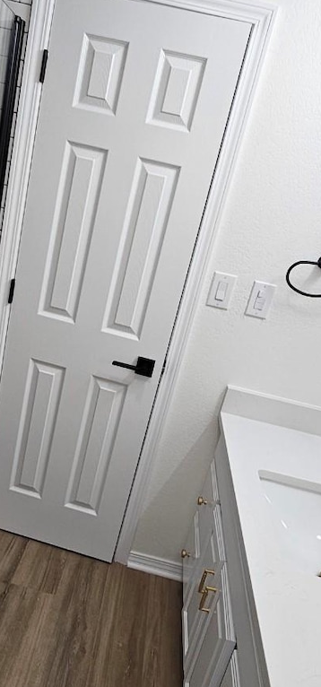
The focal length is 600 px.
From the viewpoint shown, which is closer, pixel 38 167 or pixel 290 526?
pixel 290 526

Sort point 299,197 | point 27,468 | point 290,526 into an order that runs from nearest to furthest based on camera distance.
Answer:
point 290,526
point 299,197
point 27,468

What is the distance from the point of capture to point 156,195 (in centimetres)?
209

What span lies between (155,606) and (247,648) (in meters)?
1.19

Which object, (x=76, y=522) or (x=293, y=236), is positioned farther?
(x=76, y=522)

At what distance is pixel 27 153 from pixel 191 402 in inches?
42.5

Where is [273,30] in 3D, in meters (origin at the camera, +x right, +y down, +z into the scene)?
(0.35, -0.97, 1.93)

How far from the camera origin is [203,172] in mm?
2061

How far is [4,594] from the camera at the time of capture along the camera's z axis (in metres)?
2.20

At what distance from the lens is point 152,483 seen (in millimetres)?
2448

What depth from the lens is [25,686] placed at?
1.86 meters

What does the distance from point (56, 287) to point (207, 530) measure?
3.34 ft

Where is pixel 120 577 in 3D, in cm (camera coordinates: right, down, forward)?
(-17, 98, 248)

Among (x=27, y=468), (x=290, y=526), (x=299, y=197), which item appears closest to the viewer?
(x=290, y=526)

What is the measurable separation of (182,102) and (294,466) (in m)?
1.23

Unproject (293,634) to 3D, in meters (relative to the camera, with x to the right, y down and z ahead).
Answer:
(0.25, 0.55, 1.13)

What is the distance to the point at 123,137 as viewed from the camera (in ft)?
6.71

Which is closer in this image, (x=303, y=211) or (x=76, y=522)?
(x=303, y=211)

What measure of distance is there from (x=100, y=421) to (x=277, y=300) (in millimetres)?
820

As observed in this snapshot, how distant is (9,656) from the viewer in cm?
194

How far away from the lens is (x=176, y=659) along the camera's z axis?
2144mm

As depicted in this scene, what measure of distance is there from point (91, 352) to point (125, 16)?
113 cm

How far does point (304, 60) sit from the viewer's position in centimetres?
195
